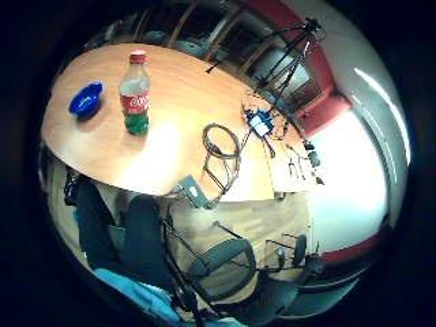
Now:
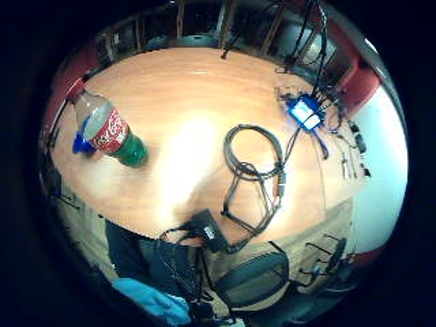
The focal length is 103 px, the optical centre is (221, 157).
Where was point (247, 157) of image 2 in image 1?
[216, 143]
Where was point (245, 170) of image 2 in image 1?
[215, 150]
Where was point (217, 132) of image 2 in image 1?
[197, 125]
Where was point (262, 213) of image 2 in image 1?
[226, 179]
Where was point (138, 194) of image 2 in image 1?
[134, 156]
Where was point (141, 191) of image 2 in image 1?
[137, 154]
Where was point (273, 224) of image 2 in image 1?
[233, 189]
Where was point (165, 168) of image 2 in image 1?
[160, 140]
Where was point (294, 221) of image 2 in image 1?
[249, 191]
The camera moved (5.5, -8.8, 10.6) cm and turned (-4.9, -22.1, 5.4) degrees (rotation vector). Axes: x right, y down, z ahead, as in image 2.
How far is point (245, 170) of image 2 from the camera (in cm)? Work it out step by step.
In image 1: (215, 150)
Lens distortion: small
Corrected for the turn = (215, 150) rotated by (4.9, 22.1, -5.4) degrees = (255, 139)
Parallax in y = 139 - 170 = -31 px
Pixels from centre = 139 - 157 = -18 px
Depth = (focal length * move down - pixels from centre * move ahead) / parallax = (103 * (-8.8) - (-18) * 10.6) / (-31) = (-906.4 - (-190.8)) / (-31) = -715.6 / (-31) = 23.1 cm
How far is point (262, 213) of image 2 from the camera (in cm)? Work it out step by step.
In image 1: (226, 179)
Lens distortion: too large to triangulate
Estimated depth: about 20.9 cm
